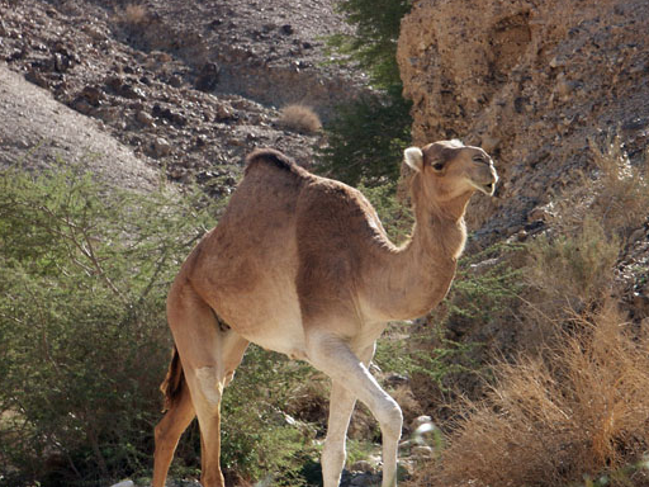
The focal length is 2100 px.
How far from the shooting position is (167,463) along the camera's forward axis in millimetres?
14193

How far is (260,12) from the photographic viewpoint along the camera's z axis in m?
78.5

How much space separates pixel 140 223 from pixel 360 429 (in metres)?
3.21

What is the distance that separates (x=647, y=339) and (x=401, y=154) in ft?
91.5

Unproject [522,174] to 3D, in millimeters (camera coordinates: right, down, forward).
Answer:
(2410, -839, 25507)

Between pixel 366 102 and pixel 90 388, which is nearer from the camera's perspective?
pixel 90 388

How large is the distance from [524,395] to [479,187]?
3862mm

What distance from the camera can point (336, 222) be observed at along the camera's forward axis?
41.9 ft

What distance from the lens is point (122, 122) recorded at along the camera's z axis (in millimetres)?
60371

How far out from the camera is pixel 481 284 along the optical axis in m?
21.9

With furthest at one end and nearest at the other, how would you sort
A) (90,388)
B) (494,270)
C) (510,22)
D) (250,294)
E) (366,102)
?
(366,102), (510,22), (494,270), (90,388), (250,294)

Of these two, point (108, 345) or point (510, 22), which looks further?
point (510, 22)

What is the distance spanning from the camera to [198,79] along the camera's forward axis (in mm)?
69854

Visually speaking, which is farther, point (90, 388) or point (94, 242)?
point (94, 242)

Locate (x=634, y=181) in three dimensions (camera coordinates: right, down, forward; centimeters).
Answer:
(310, -62, 2101)

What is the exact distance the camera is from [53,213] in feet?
75.0

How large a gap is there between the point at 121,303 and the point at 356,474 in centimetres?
276

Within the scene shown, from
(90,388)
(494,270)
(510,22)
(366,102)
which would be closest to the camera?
(90,388)

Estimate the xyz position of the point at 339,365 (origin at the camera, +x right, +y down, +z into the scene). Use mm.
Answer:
(81, 683, 11714)

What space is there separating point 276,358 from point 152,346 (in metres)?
1.27

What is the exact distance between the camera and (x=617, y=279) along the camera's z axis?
19.3 meters

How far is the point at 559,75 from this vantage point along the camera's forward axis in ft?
87.3

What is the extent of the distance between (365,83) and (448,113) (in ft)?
129
